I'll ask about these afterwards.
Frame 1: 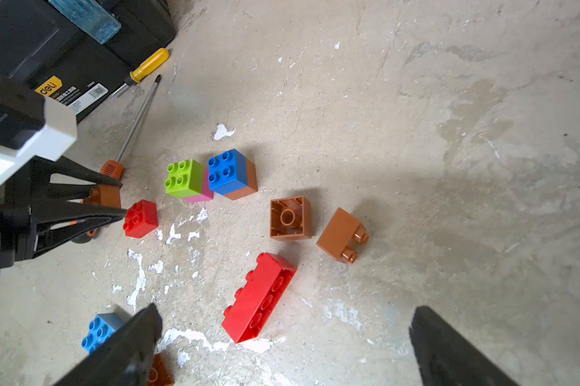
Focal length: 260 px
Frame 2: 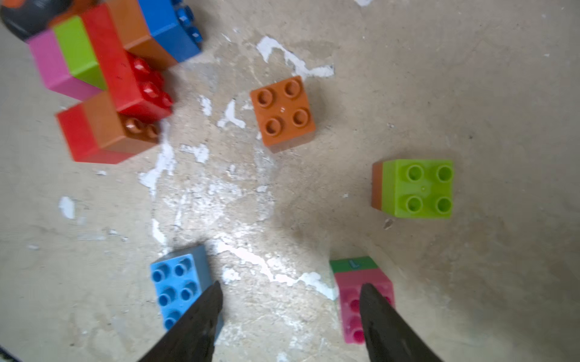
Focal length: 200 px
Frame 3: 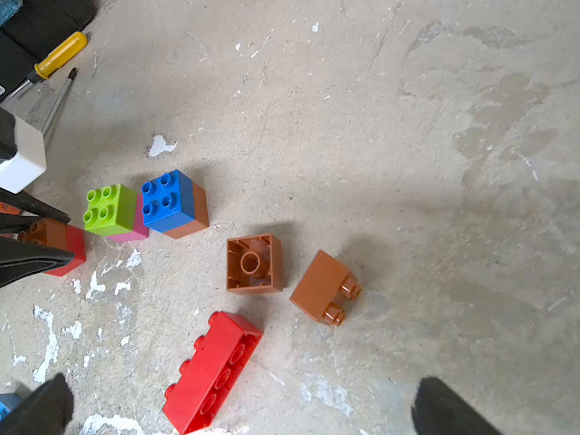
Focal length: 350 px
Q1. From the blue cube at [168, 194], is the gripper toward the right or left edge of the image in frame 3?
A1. right

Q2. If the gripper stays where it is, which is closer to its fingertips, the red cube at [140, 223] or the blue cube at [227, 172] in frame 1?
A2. the blue cube

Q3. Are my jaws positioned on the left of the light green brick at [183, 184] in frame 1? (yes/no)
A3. no

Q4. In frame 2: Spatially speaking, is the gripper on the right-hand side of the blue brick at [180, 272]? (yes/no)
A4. yes

